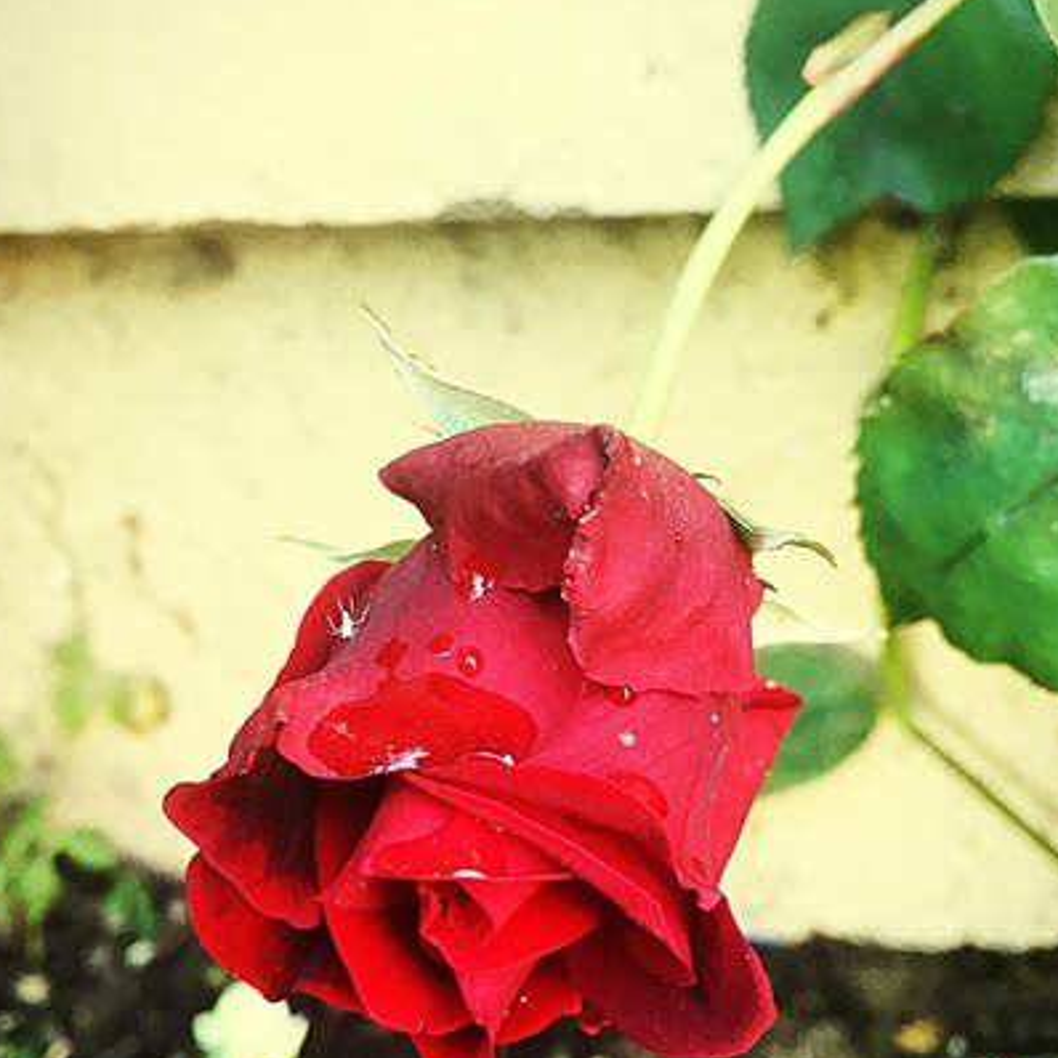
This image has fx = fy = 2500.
[INFO] the rose petal @ (615, 546) real-world length: 3.7 cm
[INFO] deeper of the rose petal @ (615, 546) and the green stem @ (782, 152): the green stem
[INFO] the red rose @ (506, 764) - width: 6.1 cm
[INFO] the red rose @ (506, 764) range from camera: 23.5 cm
[INFO] measured depth of the green leaf @ (942, 75): 34.6 cm
